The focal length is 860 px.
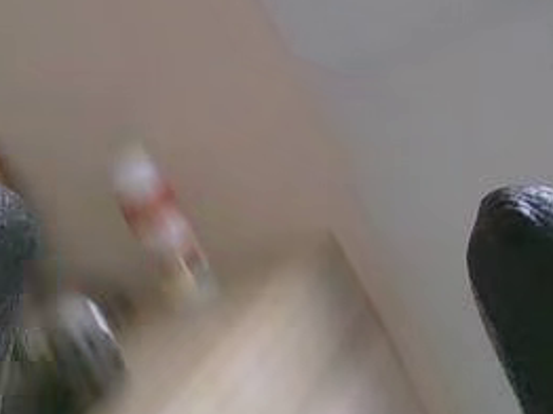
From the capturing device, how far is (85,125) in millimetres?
837

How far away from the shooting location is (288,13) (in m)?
0.757

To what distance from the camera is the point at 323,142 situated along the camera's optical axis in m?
0.782

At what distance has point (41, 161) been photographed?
86.3 cm

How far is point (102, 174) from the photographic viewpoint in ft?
2.785

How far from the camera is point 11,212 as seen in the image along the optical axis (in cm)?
9.2

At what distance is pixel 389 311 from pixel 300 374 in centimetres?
18.3

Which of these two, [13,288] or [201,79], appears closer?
[13,288]

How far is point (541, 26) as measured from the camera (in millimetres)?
654

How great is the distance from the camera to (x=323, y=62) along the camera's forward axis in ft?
2.494

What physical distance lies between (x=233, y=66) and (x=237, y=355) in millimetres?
300

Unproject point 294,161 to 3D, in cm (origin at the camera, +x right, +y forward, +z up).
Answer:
(1.5, 79.4, 4.2)

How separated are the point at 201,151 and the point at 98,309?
0.591 ft

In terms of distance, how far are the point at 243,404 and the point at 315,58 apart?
327 mm

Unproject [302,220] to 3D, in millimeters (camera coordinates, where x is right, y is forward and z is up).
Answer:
(23, 810, -12)

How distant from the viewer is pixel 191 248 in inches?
31.40

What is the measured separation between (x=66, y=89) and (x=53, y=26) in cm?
6.3

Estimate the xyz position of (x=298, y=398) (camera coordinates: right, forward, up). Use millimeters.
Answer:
(14, 634, -135)

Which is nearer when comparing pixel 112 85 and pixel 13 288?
pixel 13 288

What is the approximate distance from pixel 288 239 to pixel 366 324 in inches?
4.15
